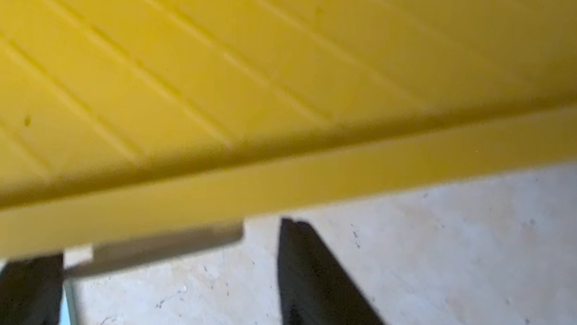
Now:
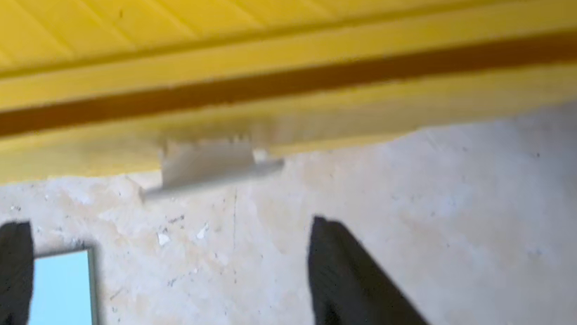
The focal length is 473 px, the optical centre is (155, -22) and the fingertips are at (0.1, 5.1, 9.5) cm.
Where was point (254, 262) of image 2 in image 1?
[246, 270]
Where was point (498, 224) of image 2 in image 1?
[492, 198]
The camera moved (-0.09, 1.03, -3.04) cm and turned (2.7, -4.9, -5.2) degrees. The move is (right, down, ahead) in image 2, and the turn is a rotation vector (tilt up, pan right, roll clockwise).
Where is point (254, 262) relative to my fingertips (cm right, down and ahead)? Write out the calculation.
In image 1: (246, 270)
Lens distortion: small
Without the rotation = (246, 270) rotated by (-2.7, 4.9, 5.2) degrees = (263, 317)
Disparity in y = 317 - 262 = 55 px
Pixels from centre = 317 - (-22) = 339 px
Depth = (focal length × move down - pixels from centre × move ahead) / disparity = (473 × 1.03 - 339 × (-3.04)) / 55 = (487.19 - (-1030.56)) / 55 = 1517.75 / 55 = 27.6 cm
Right of the camera ≈ 5.8 cm
Down from the camera ≈ 15.5 cm
Offset = (right, down, depth) - fingertips = (5.8, 15.5, 27.6) - (0.1, 5.1, 9.5) = (5.7, 10.4, 18.1) cm
Between the fingers? no
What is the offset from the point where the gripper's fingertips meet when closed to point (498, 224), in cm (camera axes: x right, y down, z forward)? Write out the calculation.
In image 1: (492, 198)
Lens distortion: small
Without the rotation = (492, 198) rotated by (-2.7, 4.9, 5.2) degrees = (542, 277)
Disparity in y = 277 - 224 = 53 px
Pixels from centre = 277 - (-22) = 299 px
Depth = (focal length × move down - pixels from centre × move ahead) / disparity = (473 × 1.03 - 299 × (-3.04)) / 53 = (487.19 - (-908.96)) / 53 = 1396.15 / 53 = 26.3 cm
Right of the camera ≈ 19.1 cm
Down from the camera ≈ 12.9 cm
Offset = (right, down, depth) - fingertips = (19.1, 12.9, 26.3) - (0.1, 5.1, 9.5) = (19.0, 7.8, 16.8) cm
Between the fingers? no
